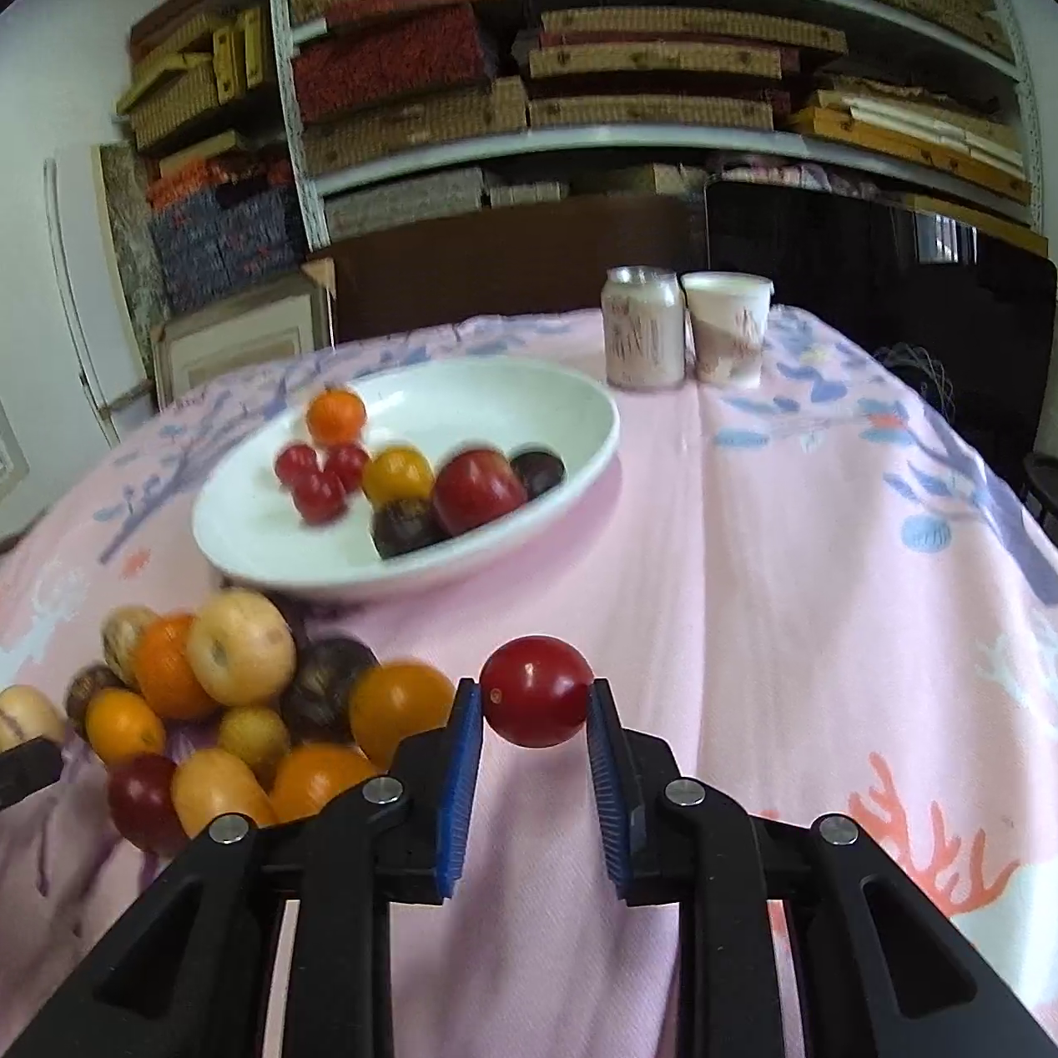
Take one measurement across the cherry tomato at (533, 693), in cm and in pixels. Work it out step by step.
Actual size ≈ 3.0 cm
Edge pixels: (523, 746), (545, 636)
Size in the image = sqrt((545 - 523)^2 + (746 - 636)^2) = 112 px
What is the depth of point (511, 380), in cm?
36.0
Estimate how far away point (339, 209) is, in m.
0.984
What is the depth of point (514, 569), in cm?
23.8
